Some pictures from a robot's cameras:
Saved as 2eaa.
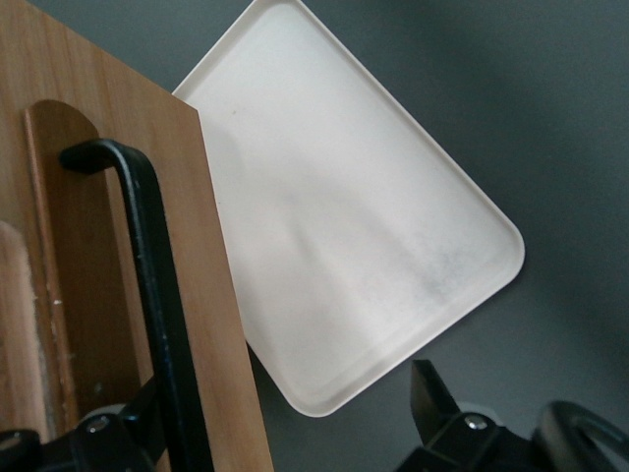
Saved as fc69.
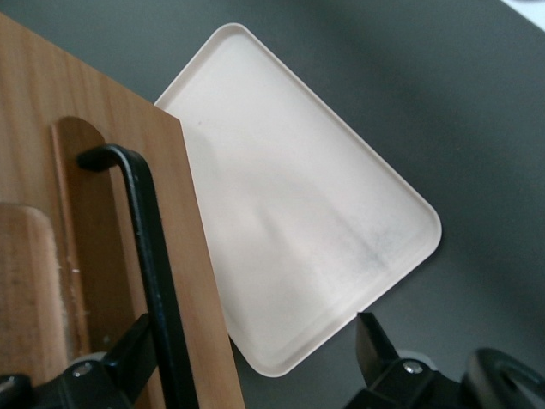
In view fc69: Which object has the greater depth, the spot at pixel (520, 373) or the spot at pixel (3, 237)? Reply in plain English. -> The spot at pixel (3, 237) is further away.
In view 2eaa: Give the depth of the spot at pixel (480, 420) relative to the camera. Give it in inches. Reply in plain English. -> Close to 3.7 in.
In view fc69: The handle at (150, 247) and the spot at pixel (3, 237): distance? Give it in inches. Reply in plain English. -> ~2.2 in
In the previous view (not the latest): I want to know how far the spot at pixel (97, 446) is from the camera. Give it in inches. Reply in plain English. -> The spot at pixel (97, 446) sits about 3.5 in away.
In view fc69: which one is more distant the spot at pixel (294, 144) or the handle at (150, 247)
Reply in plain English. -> The spot at pixel (294, 144) sits farther back.
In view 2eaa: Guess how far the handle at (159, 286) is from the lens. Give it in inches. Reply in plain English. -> The handle at (159, 286) sits about 4.8 in away.
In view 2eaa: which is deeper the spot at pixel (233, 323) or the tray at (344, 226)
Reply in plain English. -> That would be the tray at (344, 226).
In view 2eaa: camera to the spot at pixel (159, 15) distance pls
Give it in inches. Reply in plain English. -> The depth is 17.9 in.
